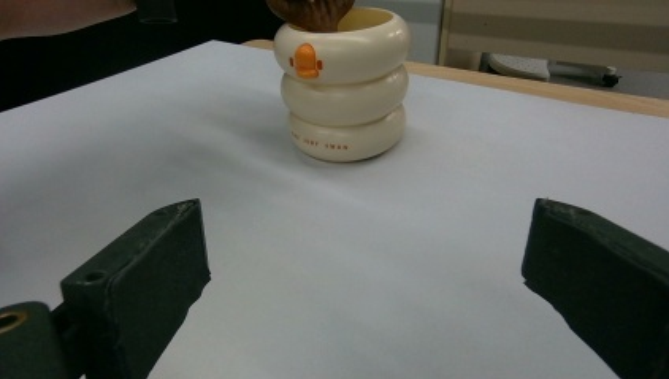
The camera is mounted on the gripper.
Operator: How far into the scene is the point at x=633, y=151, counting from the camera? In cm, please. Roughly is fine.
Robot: 27
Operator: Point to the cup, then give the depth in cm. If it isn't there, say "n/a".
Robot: x=343, y=84, 24 cm
